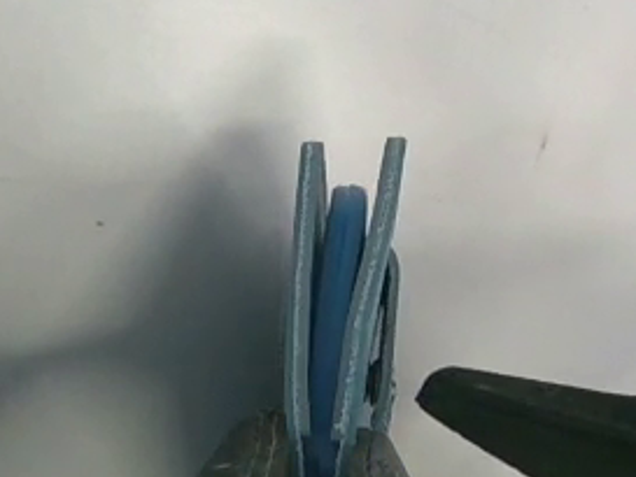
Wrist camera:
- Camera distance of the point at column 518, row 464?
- 205 millimetres
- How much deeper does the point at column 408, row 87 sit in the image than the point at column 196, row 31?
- 59 millimetres
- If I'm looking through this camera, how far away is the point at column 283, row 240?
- 200 millimetres
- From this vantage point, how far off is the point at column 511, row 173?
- 282 millimetres
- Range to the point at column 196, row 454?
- 199 millimetres
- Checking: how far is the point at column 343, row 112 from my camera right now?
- 203 millimetres
